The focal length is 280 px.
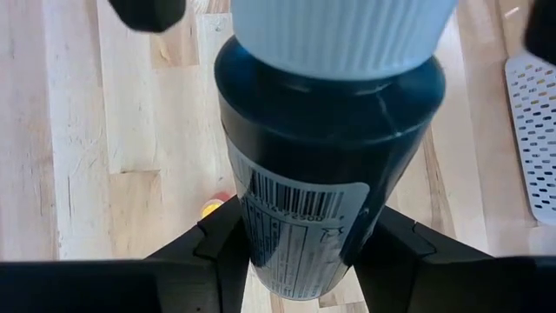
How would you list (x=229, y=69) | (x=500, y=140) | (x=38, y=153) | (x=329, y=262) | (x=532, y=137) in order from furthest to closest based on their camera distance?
(x=500, y=140) > (x=532, y=137) > (x=38, y=153) > (x=329, y=262) > (x=229, y=69)

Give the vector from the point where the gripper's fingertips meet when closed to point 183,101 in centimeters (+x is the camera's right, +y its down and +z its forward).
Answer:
(-9.5, -6.7, 14.9)

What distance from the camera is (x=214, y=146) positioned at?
0.847 ft

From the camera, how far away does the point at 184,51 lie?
260 millimetres

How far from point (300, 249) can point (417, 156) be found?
248 millimetres

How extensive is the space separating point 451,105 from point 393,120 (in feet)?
0.952

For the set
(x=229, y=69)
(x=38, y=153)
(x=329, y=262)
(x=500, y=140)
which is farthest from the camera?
(x=500, y=140)

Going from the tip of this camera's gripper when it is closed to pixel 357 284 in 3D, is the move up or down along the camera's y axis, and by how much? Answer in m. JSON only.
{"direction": "down", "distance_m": 0.103}

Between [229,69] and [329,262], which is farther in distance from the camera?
[329,262]

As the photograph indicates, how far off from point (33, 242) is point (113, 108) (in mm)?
132

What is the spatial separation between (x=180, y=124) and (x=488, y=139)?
304 millimetres

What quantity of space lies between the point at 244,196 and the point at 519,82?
32.7 cm

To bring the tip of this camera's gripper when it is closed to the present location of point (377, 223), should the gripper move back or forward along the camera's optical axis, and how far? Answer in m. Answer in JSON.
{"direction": "back", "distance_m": 0.034}

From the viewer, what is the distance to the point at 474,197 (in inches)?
11.00

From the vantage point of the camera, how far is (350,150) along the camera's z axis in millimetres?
43

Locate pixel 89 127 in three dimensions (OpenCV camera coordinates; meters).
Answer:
(-0.166, -0.024, 0.249)

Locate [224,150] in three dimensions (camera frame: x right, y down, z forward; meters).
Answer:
(-0.047, -0.004, 0.259)

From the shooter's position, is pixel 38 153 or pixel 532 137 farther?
pixel 532 137

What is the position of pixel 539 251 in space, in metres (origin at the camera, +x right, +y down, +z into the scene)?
(0.264, 0.097, 0.282)

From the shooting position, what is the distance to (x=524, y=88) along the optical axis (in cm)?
26.6

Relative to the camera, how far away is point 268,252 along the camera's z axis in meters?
0.074

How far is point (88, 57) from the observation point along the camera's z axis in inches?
9.91

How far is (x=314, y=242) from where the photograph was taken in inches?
2.50

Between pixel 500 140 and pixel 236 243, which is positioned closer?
pixel 236 243

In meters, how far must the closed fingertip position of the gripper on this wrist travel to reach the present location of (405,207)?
0.201

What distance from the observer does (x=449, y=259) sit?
2.25 inches

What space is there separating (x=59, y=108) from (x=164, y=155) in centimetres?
10.0
